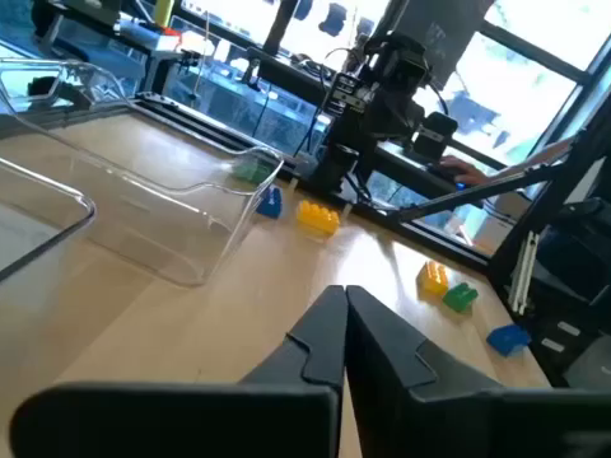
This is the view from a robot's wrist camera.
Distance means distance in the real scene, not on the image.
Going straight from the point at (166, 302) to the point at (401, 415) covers 33 centimetres.
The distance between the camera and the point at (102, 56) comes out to 264 centimetres.
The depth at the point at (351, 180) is 76 centimetres.
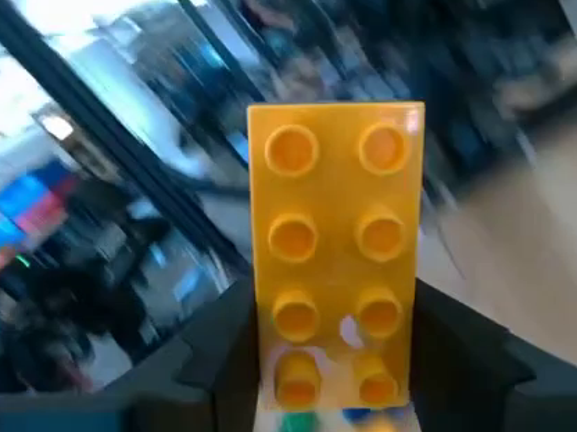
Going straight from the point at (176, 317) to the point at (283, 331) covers 74 centimetres.
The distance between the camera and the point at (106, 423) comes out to 3 centimetres.
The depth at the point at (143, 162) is 59 centimetres.
